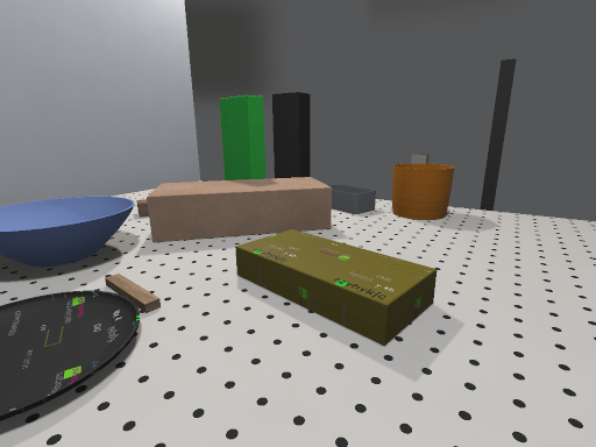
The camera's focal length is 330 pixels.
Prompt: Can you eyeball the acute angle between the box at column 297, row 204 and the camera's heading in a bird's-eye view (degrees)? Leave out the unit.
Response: 77

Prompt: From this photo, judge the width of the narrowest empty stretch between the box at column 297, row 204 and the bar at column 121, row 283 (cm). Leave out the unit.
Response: 11.6

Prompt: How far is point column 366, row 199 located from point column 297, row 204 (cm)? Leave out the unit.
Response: 16.2

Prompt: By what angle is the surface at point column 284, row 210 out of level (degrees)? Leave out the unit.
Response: 90

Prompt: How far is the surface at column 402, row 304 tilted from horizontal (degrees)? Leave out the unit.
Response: 90

